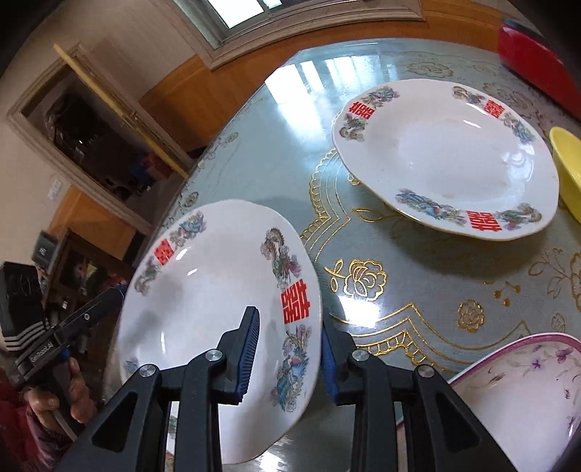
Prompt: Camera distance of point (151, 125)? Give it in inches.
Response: I'd estimate 66.7 in.

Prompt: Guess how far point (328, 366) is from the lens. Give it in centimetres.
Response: I'd estimate 7.8 cm.

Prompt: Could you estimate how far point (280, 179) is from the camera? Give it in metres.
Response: 0.217 m.

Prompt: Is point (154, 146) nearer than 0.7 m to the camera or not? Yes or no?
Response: No

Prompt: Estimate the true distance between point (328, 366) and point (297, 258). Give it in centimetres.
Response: Close to 6.0 cm.

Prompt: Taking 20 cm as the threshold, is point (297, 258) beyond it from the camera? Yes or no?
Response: No

